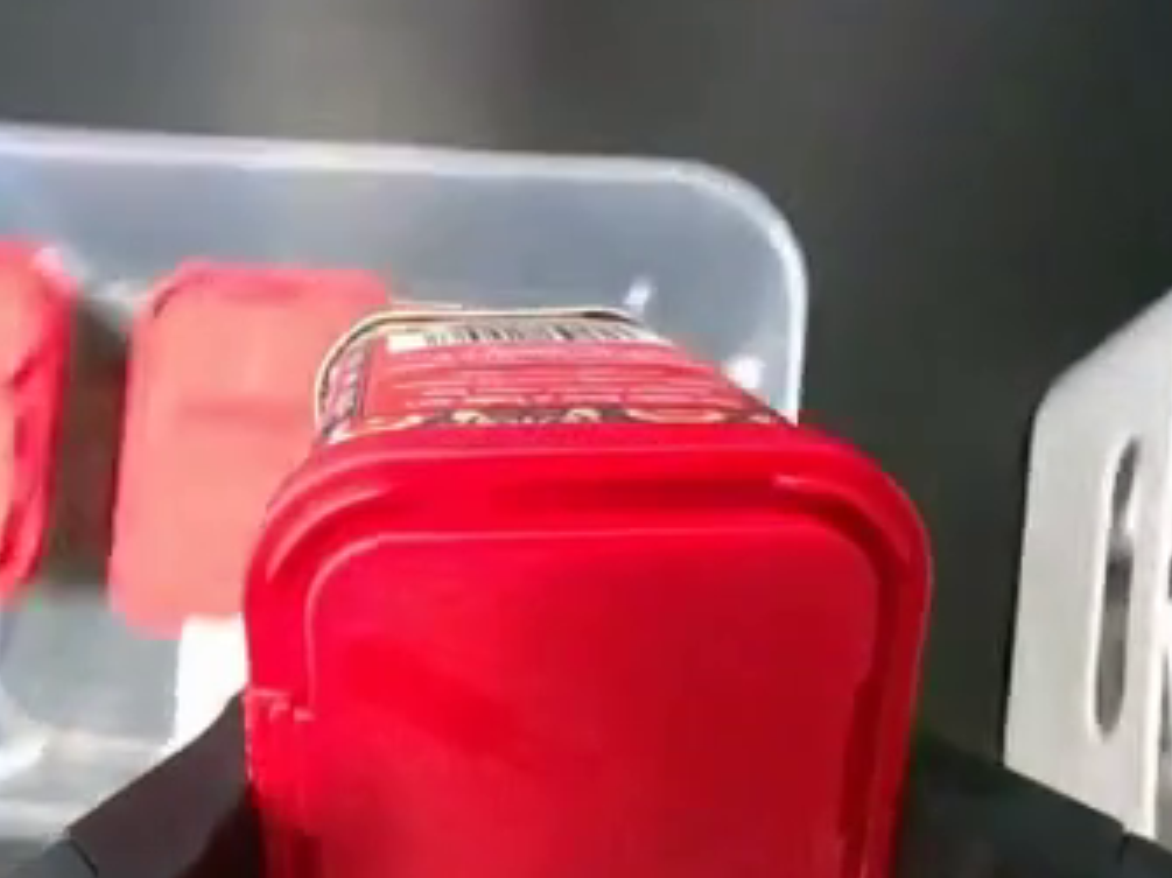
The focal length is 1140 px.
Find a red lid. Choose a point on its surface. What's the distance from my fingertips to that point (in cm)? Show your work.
Where the fingertips would meet: pixel (549, 751), depth ≈ 11.0 cm
Red lid: pixel (586, 617), depth ≈ 7.7 cm
Forward = object depth - fingertip depth = 7.7 - 11.0 = -3.3 cm
Right of the fingertips ≈ -0.1 cm
Down from the fingertips ≈ -1.5 cm
Total distance = √(forward² + right² + down²) = √((-3.3)² + (-0.1)² + (-1.5)²) = 3.6 cm
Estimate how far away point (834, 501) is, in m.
0.075
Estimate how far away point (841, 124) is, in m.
0.296
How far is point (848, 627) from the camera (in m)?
0.077
